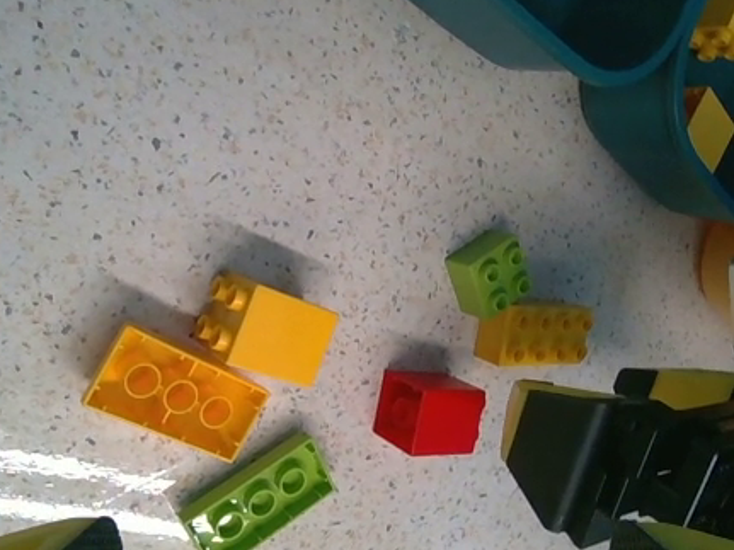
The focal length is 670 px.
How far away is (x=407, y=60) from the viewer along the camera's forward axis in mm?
294

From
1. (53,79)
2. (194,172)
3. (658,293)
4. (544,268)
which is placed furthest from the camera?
(658,293)

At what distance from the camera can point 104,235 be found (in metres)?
0.237

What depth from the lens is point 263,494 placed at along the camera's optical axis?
0.282 meters

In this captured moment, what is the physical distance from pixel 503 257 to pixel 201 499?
0.174 metres

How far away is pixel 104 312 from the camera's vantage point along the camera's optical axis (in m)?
0.242

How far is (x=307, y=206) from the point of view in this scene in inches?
11.00

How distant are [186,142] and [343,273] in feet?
0.289

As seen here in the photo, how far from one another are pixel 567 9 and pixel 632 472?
0.218m

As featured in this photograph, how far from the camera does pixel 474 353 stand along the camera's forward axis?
345 mm

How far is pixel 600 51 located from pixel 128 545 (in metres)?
0.293

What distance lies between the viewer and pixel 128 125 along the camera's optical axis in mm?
235

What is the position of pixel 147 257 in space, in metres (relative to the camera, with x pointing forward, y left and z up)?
(0.247, 0.082, 0.006)

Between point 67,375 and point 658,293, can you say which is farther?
point 658,293

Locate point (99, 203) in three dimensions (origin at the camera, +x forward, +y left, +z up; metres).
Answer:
(0.235, 0.095, 0.025)

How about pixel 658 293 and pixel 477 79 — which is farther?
pixel 658 293

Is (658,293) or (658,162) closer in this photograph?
(658,162)

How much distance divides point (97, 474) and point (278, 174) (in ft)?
0.450

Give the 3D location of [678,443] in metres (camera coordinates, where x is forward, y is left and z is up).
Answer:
(0.243, -0.116, -0.063)

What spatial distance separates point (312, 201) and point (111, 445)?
0.126m

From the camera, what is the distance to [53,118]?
0.222m

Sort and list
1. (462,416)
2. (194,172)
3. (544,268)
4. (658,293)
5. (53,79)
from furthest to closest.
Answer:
(658,293), (544,268), (462,416), (194,172), (53,79)

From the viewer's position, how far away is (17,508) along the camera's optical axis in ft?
0.773
